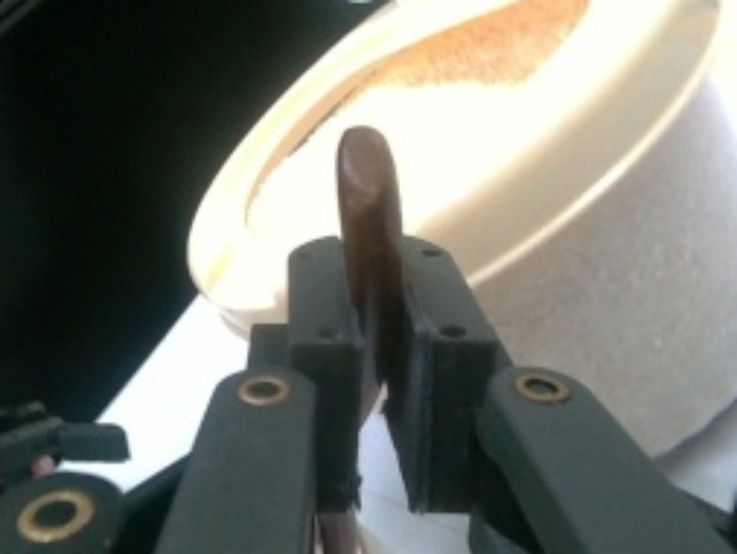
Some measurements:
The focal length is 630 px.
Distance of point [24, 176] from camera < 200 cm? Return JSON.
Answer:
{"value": true}
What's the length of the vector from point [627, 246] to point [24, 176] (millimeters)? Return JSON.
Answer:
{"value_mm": 1171}
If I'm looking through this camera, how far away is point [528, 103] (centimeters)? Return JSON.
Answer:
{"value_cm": 15.7}
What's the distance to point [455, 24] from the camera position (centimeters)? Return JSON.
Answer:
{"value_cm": 24.6}
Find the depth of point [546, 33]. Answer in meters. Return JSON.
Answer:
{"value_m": 0.225}
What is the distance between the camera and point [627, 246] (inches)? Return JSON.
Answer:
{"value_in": 6.8}
